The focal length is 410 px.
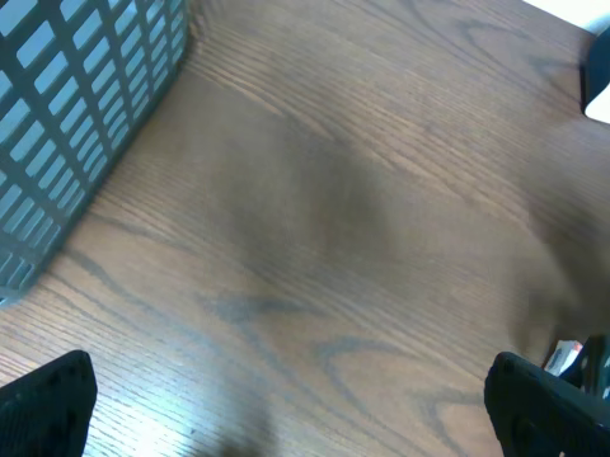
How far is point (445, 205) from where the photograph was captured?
46.4 cm

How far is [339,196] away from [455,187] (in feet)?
0.450

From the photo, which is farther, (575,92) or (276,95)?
(575,92)

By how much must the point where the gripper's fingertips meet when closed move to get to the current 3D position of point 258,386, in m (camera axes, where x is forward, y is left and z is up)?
(0.275, 0.037, -0.109)

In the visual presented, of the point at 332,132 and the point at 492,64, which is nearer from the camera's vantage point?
the point at 332,132

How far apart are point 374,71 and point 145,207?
31.1cm

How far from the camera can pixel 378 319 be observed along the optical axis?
41.0cm

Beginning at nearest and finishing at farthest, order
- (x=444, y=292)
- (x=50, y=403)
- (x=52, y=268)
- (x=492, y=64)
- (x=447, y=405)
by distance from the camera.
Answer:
(x=50, y=403), (x=52, y=268), (x=447, y=405), (x=444, y=292), (x=492, y=64)

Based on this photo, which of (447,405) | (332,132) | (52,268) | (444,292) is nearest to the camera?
(52,268)

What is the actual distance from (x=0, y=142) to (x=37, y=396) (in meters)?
0.194

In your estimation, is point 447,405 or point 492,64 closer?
point 447,405

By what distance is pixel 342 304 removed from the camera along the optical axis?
40.8 cm

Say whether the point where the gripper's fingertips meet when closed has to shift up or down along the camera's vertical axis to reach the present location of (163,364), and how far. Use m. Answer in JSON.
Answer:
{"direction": "down", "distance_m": 0.088}

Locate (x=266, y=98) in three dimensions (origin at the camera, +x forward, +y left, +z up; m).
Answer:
(0.463, 0.044, 0.147)

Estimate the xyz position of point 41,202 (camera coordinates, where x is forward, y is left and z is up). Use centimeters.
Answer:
(28.7, 19.0, 1.9)

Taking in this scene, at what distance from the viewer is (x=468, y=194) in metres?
0.474

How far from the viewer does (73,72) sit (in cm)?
24.5

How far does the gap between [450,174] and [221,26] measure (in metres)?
0.319

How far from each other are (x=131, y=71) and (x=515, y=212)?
422mm

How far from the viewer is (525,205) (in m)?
0.484

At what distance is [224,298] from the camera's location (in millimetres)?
388

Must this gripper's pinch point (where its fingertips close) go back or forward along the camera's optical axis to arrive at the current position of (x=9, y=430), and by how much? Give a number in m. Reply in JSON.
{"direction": "back", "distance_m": 0.027}

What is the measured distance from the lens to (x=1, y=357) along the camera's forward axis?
1.110ft

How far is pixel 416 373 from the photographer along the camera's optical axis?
0.401 metres

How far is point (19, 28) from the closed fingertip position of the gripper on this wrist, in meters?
0.203

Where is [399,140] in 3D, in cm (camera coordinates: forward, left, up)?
(47.9, -10.8, 10.2)

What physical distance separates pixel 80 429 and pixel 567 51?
0.695 m
